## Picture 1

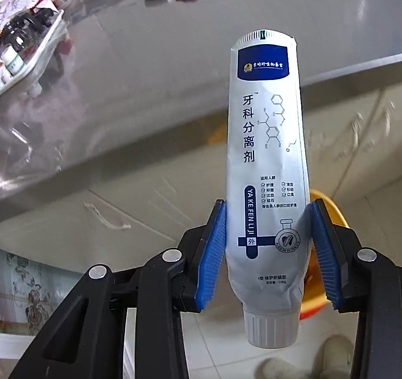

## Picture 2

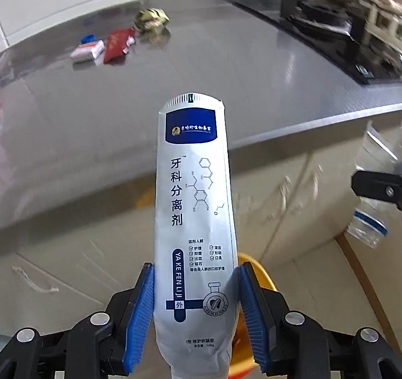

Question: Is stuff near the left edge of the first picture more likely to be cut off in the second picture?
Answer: yes

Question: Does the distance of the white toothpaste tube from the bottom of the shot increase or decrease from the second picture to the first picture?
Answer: increase

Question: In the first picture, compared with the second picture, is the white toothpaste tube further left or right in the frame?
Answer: right

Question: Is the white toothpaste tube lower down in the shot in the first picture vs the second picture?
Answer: no

